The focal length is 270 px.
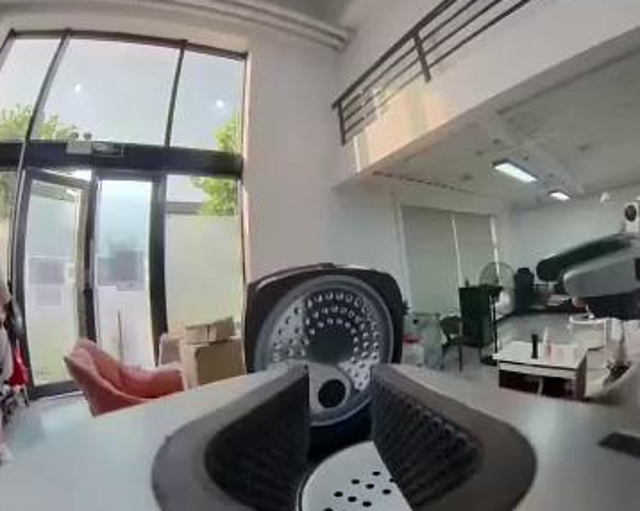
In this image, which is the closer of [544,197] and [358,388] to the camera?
[358,388]

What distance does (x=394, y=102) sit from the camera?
9.007 ft

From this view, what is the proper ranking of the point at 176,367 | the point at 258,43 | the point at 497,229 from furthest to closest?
the point at 497,229 → the point at 258,43 → the point at 176,367

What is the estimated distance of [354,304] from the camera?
0.424 m

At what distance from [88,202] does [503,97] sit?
4072 mm

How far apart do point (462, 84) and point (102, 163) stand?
12.114 feet

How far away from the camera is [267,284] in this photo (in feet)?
1.147

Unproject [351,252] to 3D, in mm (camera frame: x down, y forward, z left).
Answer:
(-35, 3703, -430)

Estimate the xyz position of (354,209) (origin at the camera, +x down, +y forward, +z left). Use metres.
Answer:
(-0.657, 3.805, -0.498)

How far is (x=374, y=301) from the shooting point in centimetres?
43.3

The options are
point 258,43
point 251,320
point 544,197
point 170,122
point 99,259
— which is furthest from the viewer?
point 544,197

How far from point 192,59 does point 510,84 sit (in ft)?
12.808

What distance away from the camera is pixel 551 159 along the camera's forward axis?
3136mm

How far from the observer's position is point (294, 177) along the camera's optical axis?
133.04 inches

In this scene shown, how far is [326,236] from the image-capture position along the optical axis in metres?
3.527

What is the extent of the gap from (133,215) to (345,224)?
2644 millimetres

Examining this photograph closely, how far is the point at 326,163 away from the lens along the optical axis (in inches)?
143.24

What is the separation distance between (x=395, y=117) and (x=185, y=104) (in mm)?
2654

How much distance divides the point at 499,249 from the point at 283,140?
5578mm

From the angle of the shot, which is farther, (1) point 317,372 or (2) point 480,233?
(2) point 480,233

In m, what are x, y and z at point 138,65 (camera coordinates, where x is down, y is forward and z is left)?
(-2.464, 2.721, 2.459)

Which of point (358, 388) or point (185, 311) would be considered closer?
point (358, 388)

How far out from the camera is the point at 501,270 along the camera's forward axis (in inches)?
210.14
